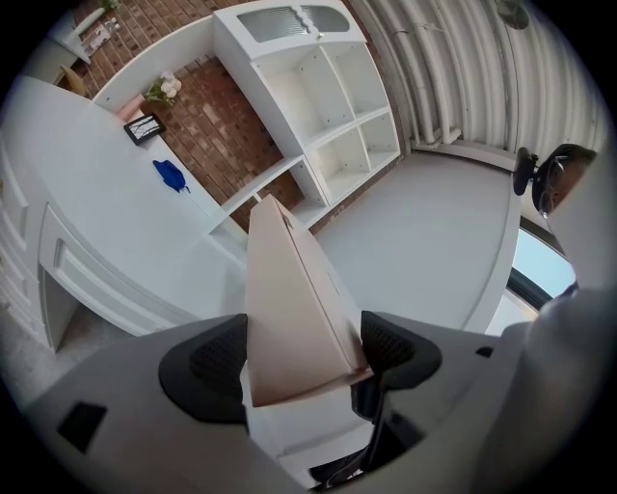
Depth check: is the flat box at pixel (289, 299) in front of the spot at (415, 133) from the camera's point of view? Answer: Yep.
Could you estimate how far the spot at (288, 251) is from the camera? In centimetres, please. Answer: About 10.8 cm.
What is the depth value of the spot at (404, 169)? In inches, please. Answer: About 47.7 in.
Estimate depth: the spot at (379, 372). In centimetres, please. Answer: About 5.9 cm.
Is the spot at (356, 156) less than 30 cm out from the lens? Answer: Nope.
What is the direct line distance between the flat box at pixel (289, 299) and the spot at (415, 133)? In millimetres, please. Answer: About 1827 mm.
